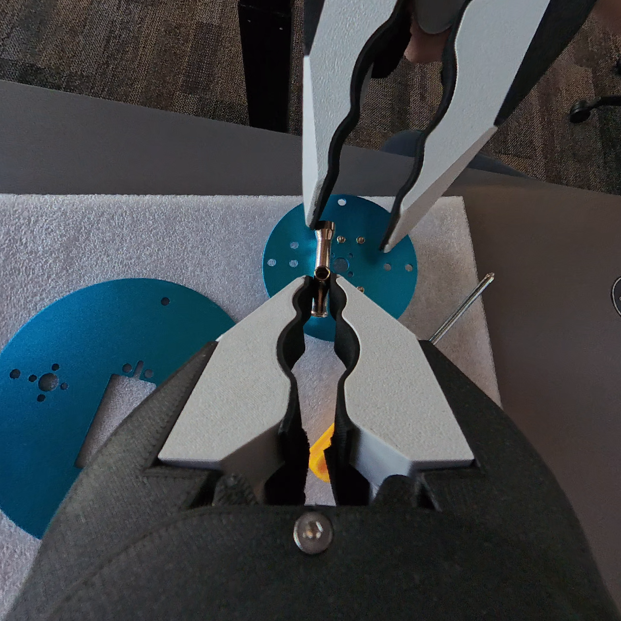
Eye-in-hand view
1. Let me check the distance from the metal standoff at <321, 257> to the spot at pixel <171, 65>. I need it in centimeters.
About 125.5 centimeters, straight-line.
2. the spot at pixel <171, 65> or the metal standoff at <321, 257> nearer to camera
The metal standoff at <321, 257> is nearer.
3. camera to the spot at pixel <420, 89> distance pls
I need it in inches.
About 44.4 inches.
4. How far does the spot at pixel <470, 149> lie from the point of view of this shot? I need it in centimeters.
Roughly 12.1 centimeters.
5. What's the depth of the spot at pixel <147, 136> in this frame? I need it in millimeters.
Approximately 190 millimeters.
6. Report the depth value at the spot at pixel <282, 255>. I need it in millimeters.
The depth is 165 millimeters.
